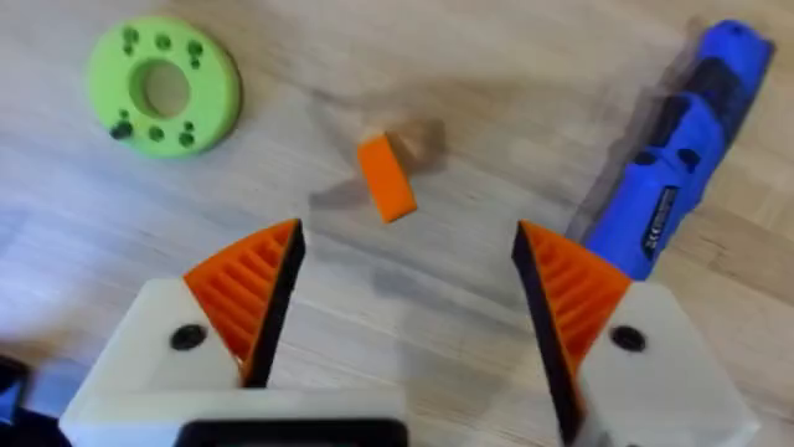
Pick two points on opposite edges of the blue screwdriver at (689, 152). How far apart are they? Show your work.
True size ≈ 4.5 cm
Opposite edges: (651, 130), (714, 167)
Size in pixels = √((714 − 651)² + (167 − 130)²) = 73 px
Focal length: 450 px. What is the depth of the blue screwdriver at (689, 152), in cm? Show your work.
Depth = focal length × true size / size in pixels = 450 × 4.5 / 73 = 27.7 cm
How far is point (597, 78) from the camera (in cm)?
31.5
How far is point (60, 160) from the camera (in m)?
0.31
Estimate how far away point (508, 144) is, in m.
0.32
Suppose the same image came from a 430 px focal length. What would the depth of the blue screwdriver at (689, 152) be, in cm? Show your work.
Depth = focal length × true size / size in pixels = 430 × 4.5 / 73 = 26.5 cm
